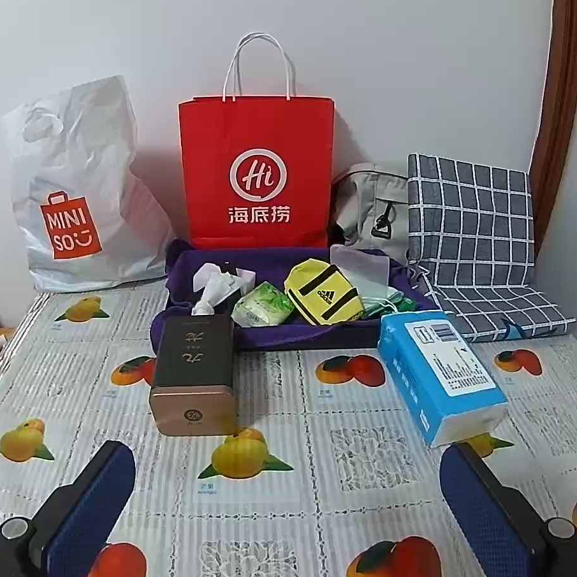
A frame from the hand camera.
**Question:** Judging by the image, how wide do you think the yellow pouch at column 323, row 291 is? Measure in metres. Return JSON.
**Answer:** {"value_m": 0.078}

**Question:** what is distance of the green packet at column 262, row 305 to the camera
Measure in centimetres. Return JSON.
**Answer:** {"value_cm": 50.7}

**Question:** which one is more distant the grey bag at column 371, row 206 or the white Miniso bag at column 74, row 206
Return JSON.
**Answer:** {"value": "grey bag"}

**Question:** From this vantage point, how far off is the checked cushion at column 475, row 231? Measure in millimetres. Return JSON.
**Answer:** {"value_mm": 578}

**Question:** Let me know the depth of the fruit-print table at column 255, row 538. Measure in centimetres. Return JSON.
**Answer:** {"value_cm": 30.0}

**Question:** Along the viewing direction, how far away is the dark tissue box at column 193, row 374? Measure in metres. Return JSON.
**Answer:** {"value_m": 0.362}

